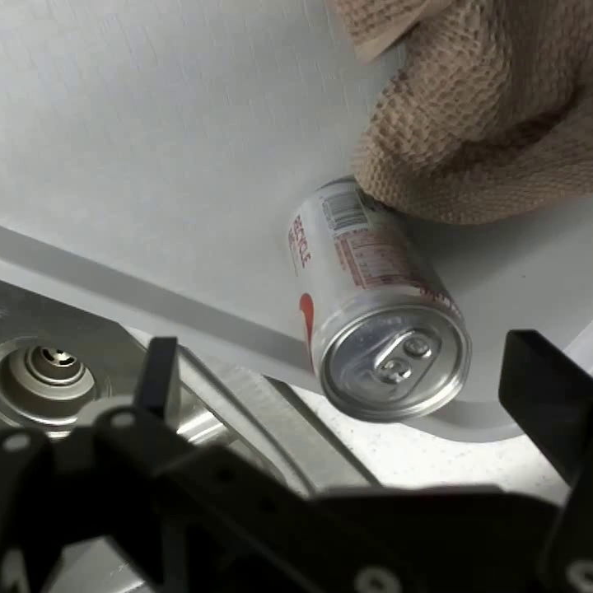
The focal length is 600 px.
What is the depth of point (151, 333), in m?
0.312
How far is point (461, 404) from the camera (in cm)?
36.0
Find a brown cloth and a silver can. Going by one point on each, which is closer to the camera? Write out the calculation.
Brown cloth: pixel (511, 107), depth ≈ 22.6 cm
Silver can: pixel (384, 301), depth ≈ 20.3 cm
Comparison: 20.3 < 22.6
Closer: silver can
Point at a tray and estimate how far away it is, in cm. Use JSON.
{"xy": [107, 140], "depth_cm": 27.2}
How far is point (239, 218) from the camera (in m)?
0.294
